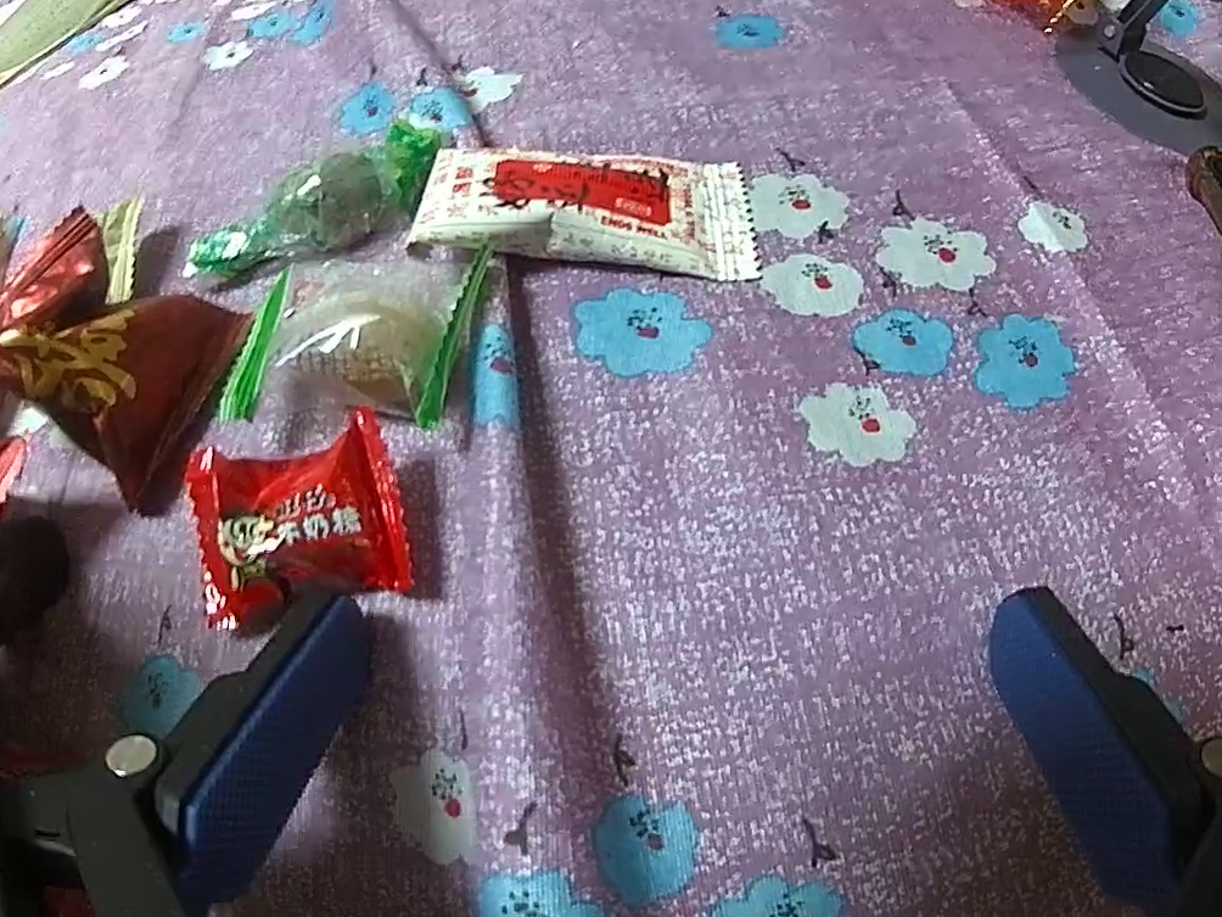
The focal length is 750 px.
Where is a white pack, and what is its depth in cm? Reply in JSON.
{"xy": [589, 210], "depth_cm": 15.0}
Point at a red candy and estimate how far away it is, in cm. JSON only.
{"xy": [298, 515], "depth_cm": 10.7}
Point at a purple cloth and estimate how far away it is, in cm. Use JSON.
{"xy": [930, 51], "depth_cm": 21.0}
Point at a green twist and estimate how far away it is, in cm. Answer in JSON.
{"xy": [320, 206], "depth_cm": 15.5}
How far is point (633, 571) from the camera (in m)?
0.119
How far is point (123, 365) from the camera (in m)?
0.120
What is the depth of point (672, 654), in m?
0.110
